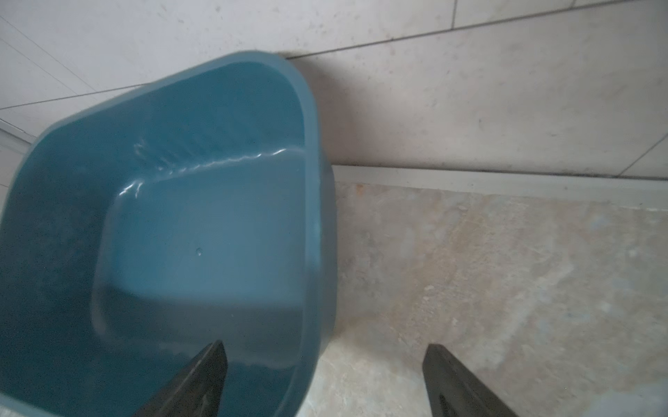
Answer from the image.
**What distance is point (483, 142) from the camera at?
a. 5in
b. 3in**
a.

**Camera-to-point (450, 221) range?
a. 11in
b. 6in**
b.

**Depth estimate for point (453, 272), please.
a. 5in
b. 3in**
a.

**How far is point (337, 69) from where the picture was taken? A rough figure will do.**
5in

